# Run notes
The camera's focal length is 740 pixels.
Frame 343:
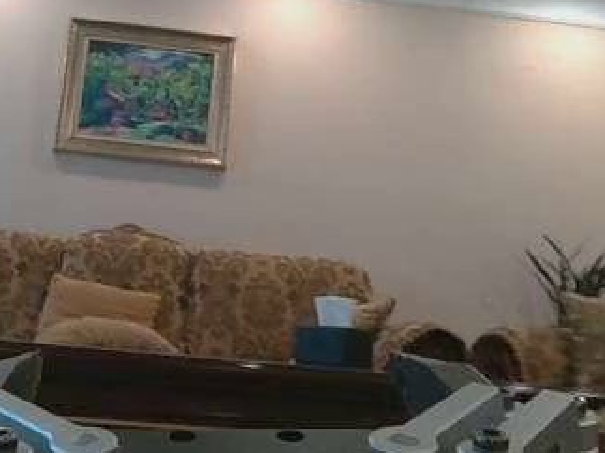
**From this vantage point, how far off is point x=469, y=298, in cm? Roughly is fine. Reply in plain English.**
Depth: 357 centimeters.

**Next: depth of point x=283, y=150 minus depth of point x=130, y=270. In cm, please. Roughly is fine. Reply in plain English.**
I'd say 55 centimeters.

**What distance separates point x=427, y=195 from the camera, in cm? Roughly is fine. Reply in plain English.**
361 centimeters, roughly.

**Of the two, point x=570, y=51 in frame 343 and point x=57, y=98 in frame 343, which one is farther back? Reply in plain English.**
Point x=570, y=51 in frame 343 lies farther out.

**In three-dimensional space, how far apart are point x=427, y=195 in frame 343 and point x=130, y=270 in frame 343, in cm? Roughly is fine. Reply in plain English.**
That's roughly 149 centimeters.

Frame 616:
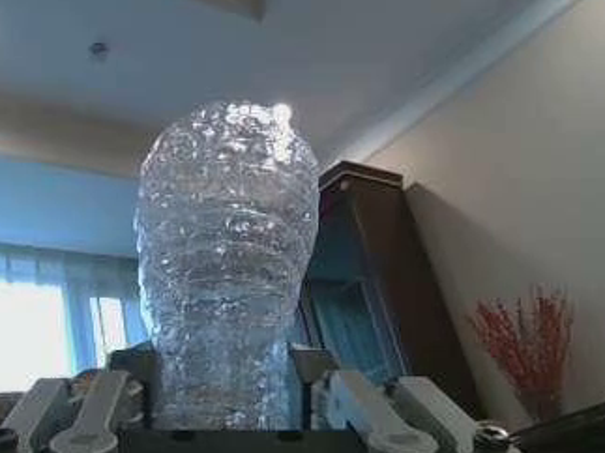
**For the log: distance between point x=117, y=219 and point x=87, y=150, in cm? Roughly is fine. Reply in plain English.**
The distance is about 60 centimeters.

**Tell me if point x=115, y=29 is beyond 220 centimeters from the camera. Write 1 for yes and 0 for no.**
1

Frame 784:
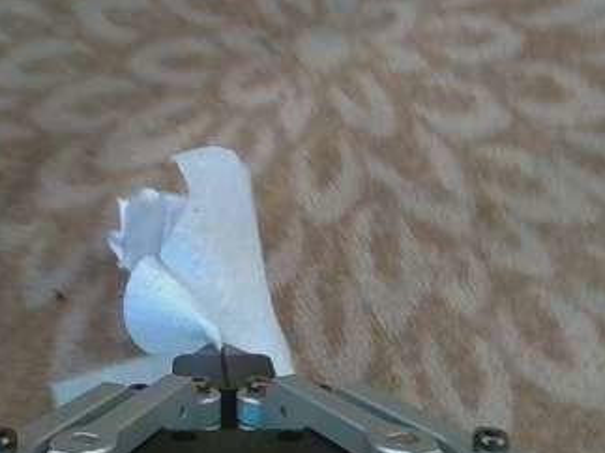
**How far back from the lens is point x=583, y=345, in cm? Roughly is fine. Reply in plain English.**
Point x=583, y=345 sits about 36 centimeters away.

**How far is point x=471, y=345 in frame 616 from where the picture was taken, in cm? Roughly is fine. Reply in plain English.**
It's 335 centimeters away.

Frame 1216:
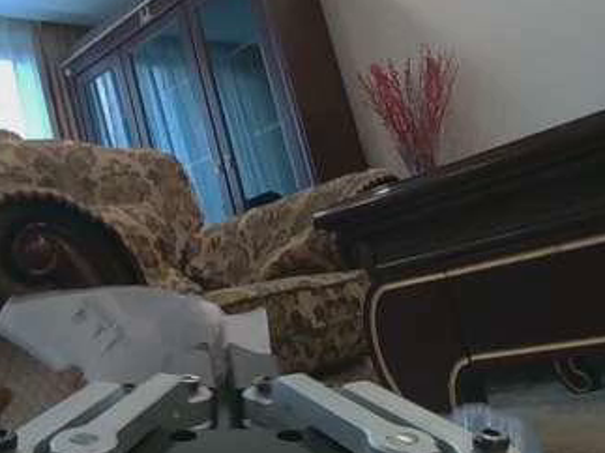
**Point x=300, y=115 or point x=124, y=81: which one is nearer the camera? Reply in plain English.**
Point x=300, y=115 is nearer.

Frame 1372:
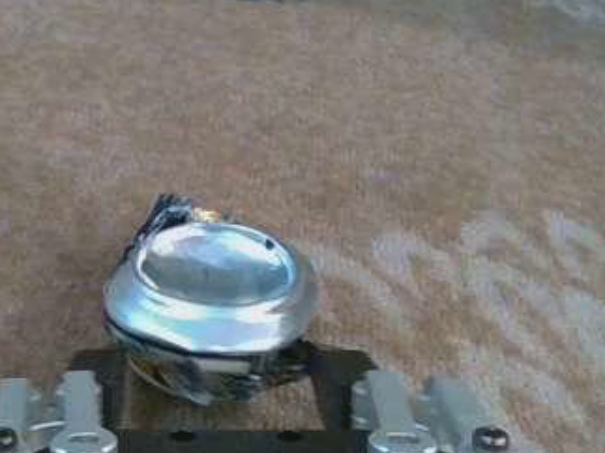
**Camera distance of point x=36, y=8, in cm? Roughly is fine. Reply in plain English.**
Estimated at 40 centimeters.

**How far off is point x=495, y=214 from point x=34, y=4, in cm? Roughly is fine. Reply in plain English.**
About 28 centimeters, straight-line.

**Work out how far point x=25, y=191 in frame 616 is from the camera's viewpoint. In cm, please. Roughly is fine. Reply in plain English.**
Roughly 343 centimeters.

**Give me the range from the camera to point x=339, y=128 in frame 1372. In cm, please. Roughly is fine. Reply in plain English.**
That's 38 centimeters.

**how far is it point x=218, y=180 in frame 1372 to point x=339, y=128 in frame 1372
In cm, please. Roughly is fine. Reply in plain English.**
Around 9 centimeters.

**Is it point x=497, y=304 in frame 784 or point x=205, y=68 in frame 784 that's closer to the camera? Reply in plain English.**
That would be point x=497, y=304 in frame 784.

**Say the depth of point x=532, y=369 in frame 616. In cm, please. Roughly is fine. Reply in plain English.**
Its depth is about 296 centimeters.

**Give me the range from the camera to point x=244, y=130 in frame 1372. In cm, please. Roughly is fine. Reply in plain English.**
It's about 36 centimeters away.

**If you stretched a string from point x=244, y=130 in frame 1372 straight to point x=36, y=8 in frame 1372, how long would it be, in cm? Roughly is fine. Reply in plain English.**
Around 15 centimeters.

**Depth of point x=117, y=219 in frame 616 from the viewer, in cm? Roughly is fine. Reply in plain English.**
389 centimeters.

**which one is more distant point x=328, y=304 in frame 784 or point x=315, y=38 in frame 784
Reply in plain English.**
Probably point x=315, y=38 in frame 784.

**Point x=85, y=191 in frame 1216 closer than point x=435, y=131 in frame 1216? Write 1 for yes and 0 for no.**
1

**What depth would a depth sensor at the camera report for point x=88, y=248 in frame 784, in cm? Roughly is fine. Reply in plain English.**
About 37 centimeters from the camera.

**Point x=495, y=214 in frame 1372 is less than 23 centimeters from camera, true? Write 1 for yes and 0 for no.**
0

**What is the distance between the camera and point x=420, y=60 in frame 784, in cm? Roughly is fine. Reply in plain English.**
43 centimeters, roughly.

